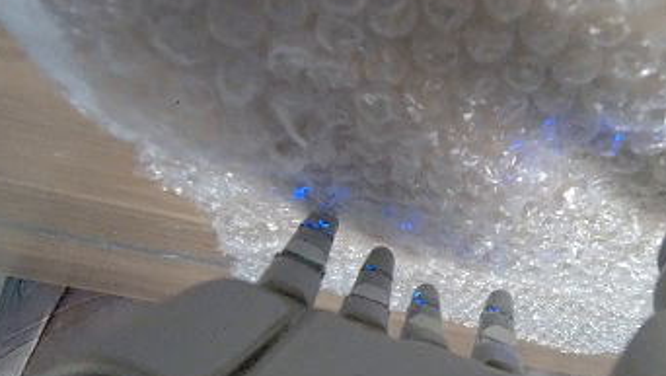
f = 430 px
Taking 90 centimetres as the threshold, is the spot at (x=26, y=238) beyond it from the camera?
(1) Yes
(2) No
Answer: (2)
Guess how far the spot at (x=57, y=228) is from the lens.
(1) 15.6 centimetres
(2) 33.6 centimetres
Answer: (2)
How far is the spot at (x=139, y=168) from where the picture was taken?
(1) 6.0 centimetres
(2) 37.9 centimetres
(3) 11.1 centimetres
(4) 20.5 centimetres
Answer: (4)
From the camera, how far is the spot at (x=82, y=197)?
(1) 26.3 centimetres
(2) 49.4 centimetres
Answer: (1)
what is distance of the spot at (x=575, y=371) to the camera
(1) 46.0 centimetres
(2) 32.3 centimetres
(3) 22.7 centimetres
(4) 65.3 centimetres
Answer: (1)
Depth-wise, which is further back, the spot at (x=86, y=129) or the spot at (x=119, y=207)?
(1) the spot at (x=119, y=207)
(2) the spot at (x=86, y=129)
Answer: (1)
Measure the spot at (x=575, y=371) to the spot at (x=82, y=197), straight line.
(1) 26.5 centimetres
(2) 179.8 centimetres
(3) 94.9 centimetres
(4) 50.1 centimetres
Answer: (4)
